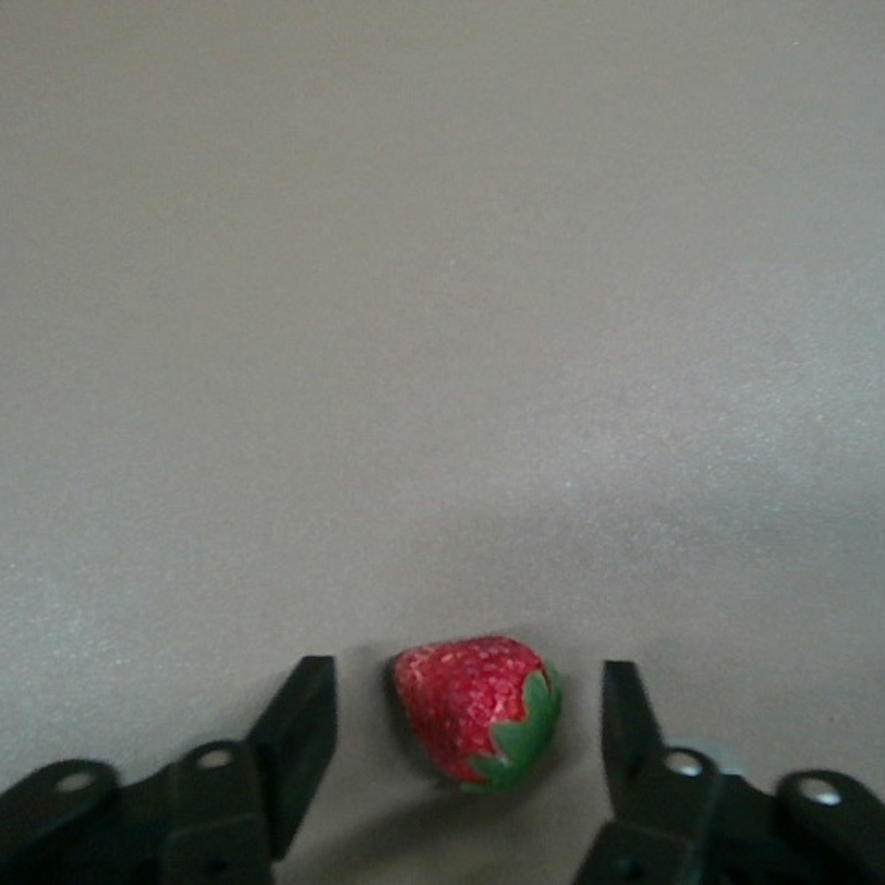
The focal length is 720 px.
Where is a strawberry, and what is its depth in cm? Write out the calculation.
Pixel: (480, 699)
Endpoints: (468, 638), (493, 789)
Size in pixels = √((493 − 468)² + (789 − 638)²) = 153 px
Actual size ≈ 3.0 cm
Distance = focal length × actual size ÷ size in pixels = 720 × 3.0 ÷ 153 = 14.1 cm
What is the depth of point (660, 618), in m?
0.177
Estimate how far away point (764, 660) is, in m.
0.178
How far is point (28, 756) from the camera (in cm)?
15.2
